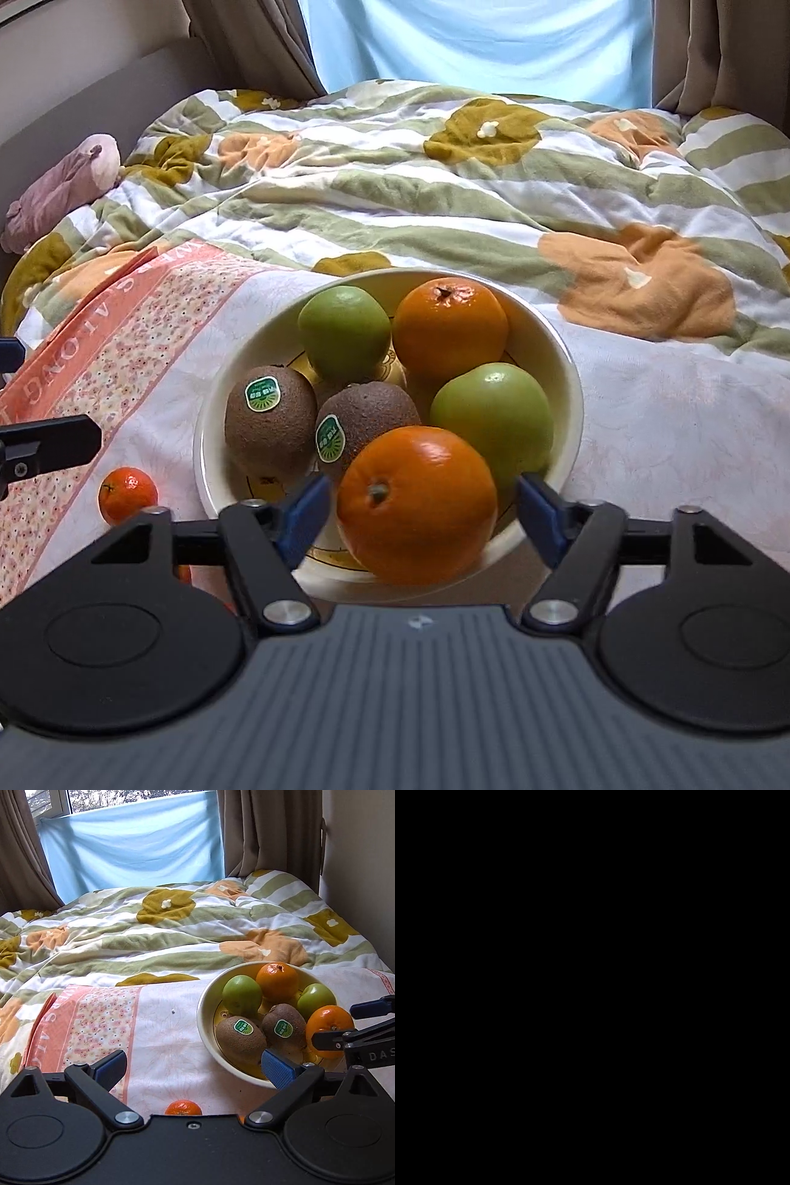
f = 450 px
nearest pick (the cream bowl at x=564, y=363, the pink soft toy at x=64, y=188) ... the cream bowl
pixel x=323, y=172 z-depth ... 0.819 m
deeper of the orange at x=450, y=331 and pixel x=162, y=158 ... pixel x=162, y=158
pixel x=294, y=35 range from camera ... 1.155 m
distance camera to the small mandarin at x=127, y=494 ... 0.226 m
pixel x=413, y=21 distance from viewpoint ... 1.084 m
